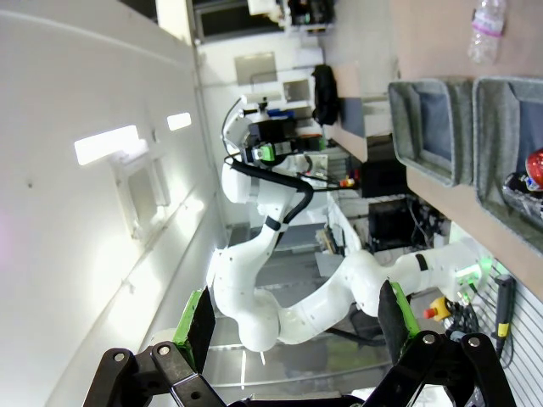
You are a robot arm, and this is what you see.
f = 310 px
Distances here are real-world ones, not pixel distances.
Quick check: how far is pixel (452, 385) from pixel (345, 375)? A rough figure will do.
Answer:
Straight-line distance, pixel (452, 385) to pixel (345, 375): 3.7 m.
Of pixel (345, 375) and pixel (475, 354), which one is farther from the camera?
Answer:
From the camera's viewpoint, the farther of pixel (475, 354) and pixel (345, 375) is pixel (345, 375).
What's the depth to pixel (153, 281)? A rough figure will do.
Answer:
The depth at pixel (153, 281) is 2.8 m.
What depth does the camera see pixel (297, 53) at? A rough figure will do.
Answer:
Pixel (297, 53) has a depth from the camera of 5.4 m.
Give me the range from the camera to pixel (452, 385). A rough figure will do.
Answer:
Seen from the camera, pixel (452, 385) lies at a depth of 0.1 m.
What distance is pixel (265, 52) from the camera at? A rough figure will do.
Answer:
The depth of pixel (265, 52) is 5.4 m.
